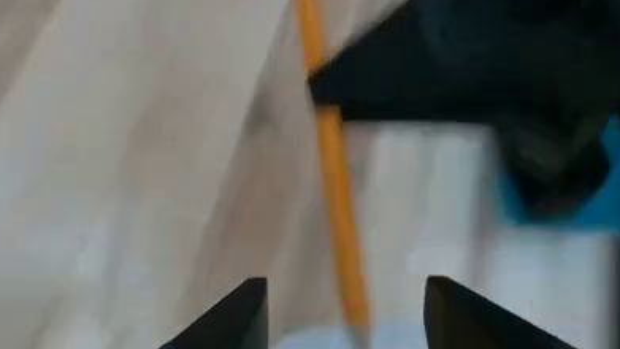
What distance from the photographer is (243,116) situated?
0.233 metres

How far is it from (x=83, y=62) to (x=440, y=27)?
12.8cm

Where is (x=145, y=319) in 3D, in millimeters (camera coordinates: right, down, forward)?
(-62, 54, 185)

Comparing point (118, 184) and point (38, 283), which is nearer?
point (38, 283)

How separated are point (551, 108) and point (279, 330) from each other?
0.140 meters

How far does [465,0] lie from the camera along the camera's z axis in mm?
144

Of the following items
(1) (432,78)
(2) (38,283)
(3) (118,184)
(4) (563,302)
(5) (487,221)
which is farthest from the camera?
(4) (563,302)

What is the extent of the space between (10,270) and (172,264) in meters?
0.057

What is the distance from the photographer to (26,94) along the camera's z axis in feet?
0.571

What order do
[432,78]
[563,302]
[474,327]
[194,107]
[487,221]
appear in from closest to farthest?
[474,327] < [432,78] < [194,107] < [487,221] < [563,302]

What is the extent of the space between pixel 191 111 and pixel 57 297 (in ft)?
0.296

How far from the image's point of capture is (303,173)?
0.816ft

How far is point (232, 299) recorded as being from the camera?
0.086 metres

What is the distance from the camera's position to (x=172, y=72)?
0.698 feet

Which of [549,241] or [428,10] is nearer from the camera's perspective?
[428,10]

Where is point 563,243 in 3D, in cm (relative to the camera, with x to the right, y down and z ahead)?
(19.8, 5.4, 40.7)

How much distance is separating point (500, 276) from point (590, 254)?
14.1 centimetres

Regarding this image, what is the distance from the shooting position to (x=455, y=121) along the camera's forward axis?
15.7 centimetres

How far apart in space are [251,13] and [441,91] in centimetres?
13.2

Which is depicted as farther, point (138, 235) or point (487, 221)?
point (487, 221)

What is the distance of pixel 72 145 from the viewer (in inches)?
7.13

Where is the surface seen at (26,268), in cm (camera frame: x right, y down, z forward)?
(-9.4, 3.1, 16.3)

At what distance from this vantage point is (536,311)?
36.3 centimetres
